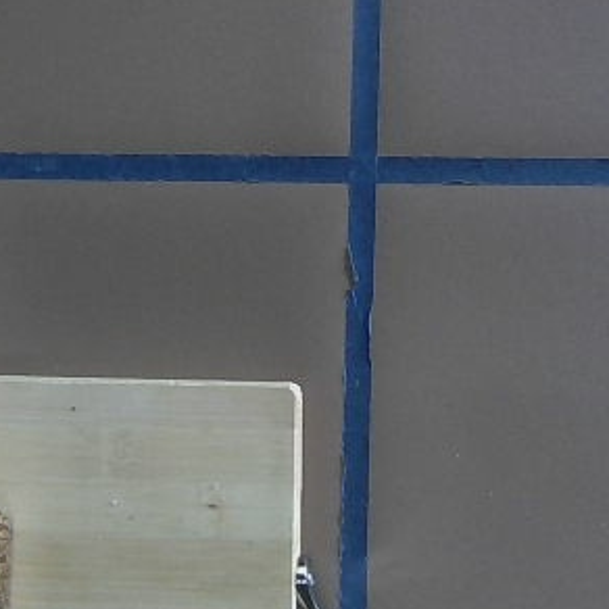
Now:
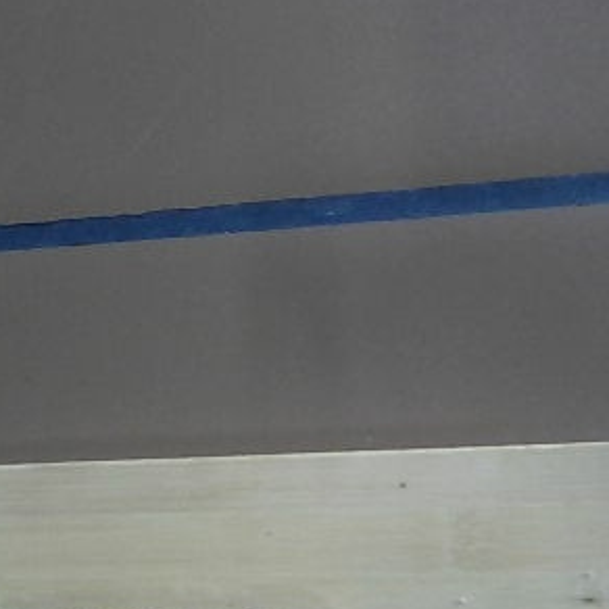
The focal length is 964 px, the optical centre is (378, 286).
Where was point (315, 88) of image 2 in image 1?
[30, 54]
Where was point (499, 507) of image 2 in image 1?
[150, 430]
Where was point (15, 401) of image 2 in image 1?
out of view
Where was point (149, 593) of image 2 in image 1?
out of view
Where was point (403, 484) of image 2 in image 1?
[75, 407]
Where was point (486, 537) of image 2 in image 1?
[138, 452]
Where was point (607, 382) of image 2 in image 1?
[254, 332]
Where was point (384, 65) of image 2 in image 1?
[92, 40]
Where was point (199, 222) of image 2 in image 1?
out of view
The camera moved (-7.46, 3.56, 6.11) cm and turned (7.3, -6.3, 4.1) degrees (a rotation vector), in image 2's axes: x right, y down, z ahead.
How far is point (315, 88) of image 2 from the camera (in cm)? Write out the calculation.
Same point in image 1: (30, 54)
Lens distortion: small
With the camera's turn undone = (30, 54) rotated by (-7.3, 6.3, -4.1) degrees = (141, 206)
Disparity in x = 141 − 315 = -174 px
Pixels from centre = 141 − 378 = -237 px
Depth = (focal length × move right − pixels from centre × move ahead) ÷ disparity = (964 × (-7.46) − (-237) × 6.11) ÷ (-174) = (-7191.44 − (-1448.07)) ÷ (-174) = -5743.37 ÷ (-174) = 33.0 cm
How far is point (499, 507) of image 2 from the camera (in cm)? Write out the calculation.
Same point in image 1: (150, 430)
Lens distortion: small
With the camera's turn undone = (150, 430) rotated by (-7.3, 6.3, -4.1) degrees = (270, 567)
Disparity in x = 270 − 499 = -229 px
Pixels from centre = 270 − 378 = -108 px
Depth = (focal length × move right − pixels from centre × move ahead) ÷ disparity = (964 × (-7.46) − (-108) × 6.11) ÷ (-229) = (-7191.44 − (-659.88)) ÷ (-229) = -6531.56 ÷ (-229) = 28.5 cm
